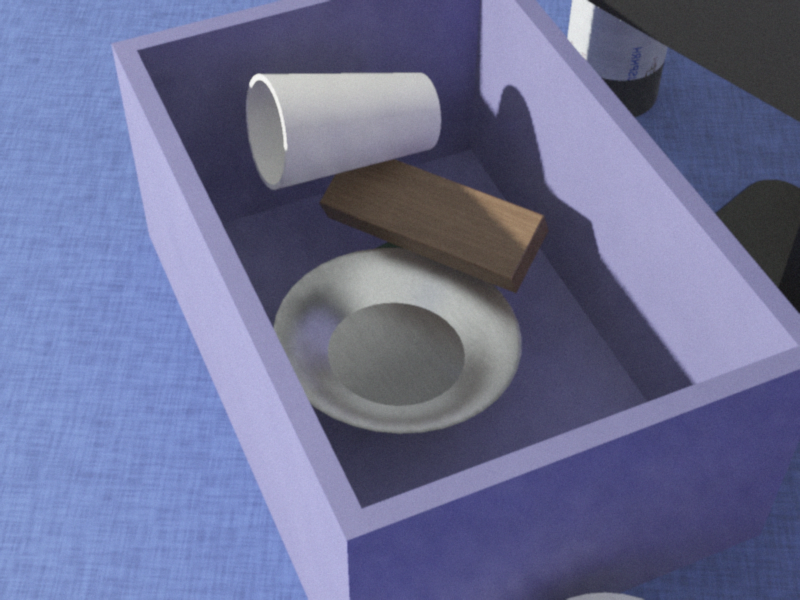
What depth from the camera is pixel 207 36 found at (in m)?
0.81

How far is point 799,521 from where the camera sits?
2.557ft

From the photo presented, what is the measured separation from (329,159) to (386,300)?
0.10m

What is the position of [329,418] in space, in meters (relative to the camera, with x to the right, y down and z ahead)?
(-0.044, 0.075, 0.823)

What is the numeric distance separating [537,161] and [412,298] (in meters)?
0.13

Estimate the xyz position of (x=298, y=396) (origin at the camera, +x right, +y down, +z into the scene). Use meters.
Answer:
(-0.049, 0.046, 0.626)

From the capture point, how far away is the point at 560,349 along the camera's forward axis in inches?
33.88

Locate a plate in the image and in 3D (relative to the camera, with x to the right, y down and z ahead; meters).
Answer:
(398, 341), at (-0.001, 0.026, 0.814)

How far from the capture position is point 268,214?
0.94 meters

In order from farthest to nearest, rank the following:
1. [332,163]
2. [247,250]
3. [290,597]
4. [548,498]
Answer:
1. [247,250]
2. [332,163]
3. [290,597]
4. [548,498]

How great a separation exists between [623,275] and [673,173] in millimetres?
98

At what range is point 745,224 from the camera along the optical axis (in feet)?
3.04

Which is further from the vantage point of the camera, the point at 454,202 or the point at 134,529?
the point at 454,202

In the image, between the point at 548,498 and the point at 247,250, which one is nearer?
the point at 548,498

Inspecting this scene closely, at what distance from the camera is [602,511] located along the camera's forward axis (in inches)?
26.03

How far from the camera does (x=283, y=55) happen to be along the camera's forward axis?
84.8 cm

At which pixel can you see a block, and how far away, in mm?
(438,220), 824 mm

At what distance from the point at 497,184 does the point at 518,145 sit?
0.207ft

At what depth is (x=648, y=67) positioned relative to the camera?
981 millimetres
